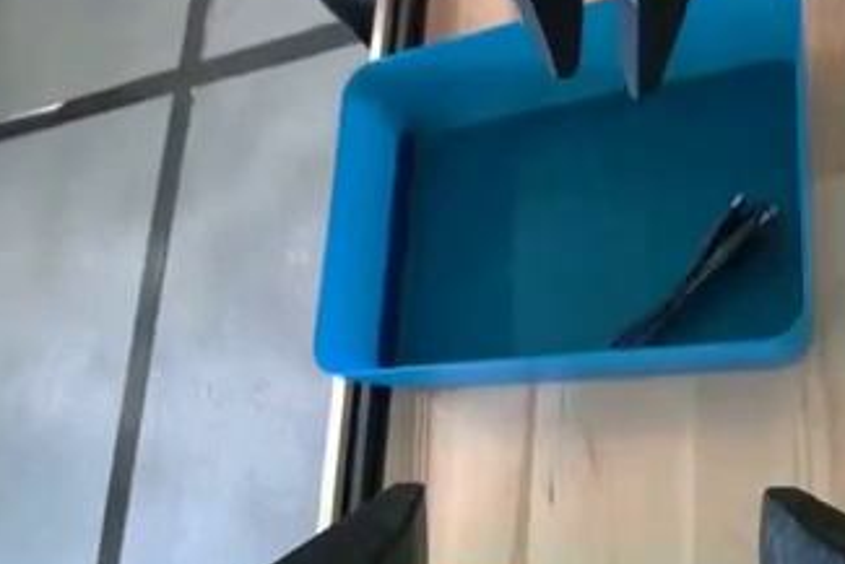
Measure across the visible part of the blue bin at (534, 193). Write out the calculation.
True size ≈ 25.7 cm
Edges: (333, 185), (805, 160)
Apparent size = √((805 - 333)² + (185 - 160)²) = 473 px
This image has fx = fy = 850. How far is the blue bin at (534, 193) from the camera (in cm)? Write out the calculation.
Distance = focal length × true size / apparent size = 850 × 25.7 / 473 = 46.2 cm
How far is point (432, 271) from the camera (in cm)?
50.9
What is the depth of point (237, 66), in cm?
212.8
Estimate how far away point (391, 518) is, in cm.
9.4
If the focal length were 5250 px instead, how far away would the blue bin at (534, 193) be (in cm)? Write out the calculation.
Distance = focal length × true size / apparent size = 5250 × 25.7 / 473 = 285.3 cm
